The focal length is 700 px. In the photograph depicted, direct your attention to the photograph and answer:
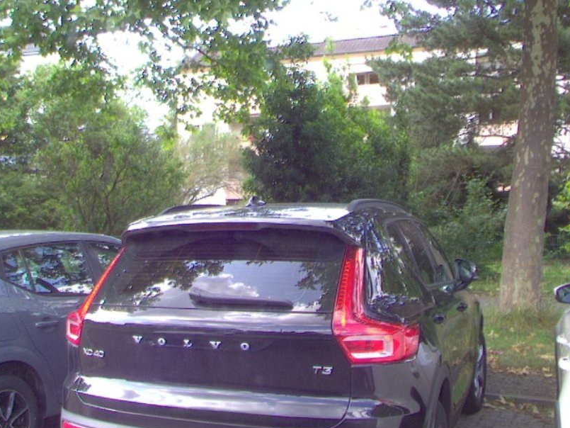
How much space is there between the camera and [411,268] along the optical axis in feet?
11.8

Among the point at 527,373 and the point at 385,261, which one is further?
the point at 527,373

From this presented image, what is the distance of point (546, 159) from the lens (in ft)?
29.3

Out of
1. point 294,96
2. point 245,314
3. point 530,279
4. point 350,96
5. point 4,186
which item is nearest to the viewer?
point 245,314

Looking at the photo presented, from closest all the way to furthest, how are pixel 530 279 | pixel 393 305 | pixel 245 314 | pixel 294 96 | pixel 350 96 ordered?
pixel 245 314
pixel 393 305
pixel 530 279
pixel 294 96
pixel 350 96

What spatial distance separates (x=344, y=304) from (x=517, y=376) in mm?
4629

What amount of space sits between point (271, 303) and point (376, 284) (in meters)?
0.45

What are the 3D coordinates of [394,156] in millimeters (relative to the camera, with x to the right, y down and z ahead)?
(2434, -1252, 16253)

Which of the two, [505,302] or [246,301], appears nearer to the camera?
[246,301]

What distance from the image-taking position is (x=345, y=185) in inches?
686

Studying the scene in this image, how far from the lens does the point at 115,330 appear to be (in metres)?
3.15

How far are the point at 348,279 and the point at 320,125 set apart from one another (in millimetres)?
11868

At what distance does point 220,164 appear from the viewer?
30.0 m

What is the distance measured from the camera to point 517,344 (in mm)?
8114

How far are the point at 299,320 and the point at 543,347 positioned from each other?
5894mm

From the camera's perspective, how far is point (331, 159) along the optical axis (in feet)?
53.7

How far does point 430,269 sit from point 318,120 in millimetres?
12698

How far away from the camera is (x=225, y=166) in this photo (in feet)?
99.4

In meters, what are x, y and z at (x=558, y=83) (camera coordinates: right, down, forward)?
(3.29, -1.51, 9.00)

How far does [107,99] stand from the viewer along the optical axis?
16523mm

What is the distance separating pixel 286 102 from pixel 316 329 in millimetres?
12709

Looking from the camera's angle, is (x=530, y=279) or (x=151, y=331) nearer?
(x=151, y=331)

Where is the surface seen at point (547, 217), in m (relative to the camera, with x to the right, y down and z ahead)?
(3.20, 0.05, 9.02)
